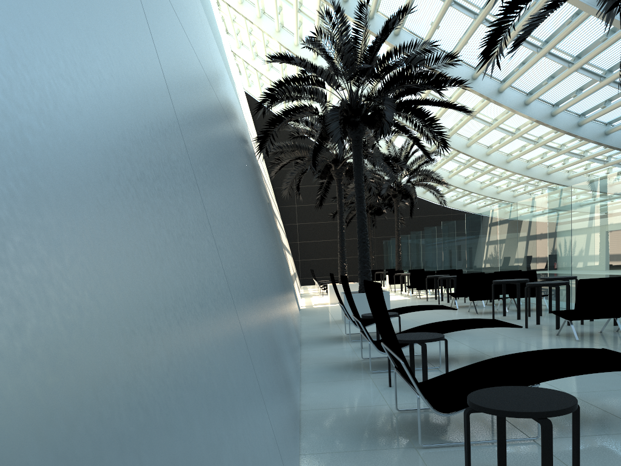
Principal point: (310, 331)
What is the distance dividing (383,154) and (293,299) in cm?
823

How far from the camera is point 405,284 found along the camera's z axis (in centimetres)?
2160

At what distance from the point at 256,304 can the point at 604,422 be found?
2733 millimetres

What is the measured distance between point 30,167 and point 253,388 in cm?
171

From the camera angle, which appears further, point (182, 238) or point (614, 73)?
point (614, 73)

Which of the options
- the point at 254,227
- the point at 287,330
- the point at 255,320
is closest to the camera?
the point at 255,320

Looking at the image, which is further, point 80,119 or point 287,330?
point 287,330

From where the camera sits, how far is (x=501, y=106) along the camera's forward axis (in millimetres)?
17421

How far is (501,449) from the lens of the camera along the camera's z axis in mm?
3201

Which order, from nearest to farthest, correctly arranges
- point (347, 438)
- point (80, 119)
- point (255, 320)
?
1. point (80, 119)
2. point (255, 320)
3. point (347, 438)

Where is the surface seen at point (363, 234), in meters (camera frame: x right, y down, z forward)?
(1.19, -2.17, 11.83)

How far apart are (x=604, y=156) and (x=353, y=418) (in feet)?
68.9

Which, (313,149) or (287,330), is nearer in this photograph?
(287,330)

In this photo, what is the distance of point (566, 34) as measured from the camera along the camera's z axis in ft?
42.3

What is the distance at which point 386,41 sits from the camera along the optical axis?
55.8 feet

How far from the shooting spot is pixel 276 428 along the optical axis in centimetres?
287

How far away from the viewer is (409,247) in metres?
28.2

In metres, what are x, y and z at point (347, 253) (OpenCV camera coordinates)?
(2.52, -5.32, 36.34)

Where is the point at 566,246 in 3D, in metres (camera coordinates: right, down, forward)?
(5.50, -1.82, 11.38)

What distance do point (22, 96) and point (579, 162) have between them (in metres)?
23.7

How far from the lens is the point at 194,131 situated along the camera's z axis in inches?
119

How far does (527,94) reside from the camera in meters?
17.3

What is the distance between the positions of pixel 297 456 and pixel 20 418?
2.96 meters
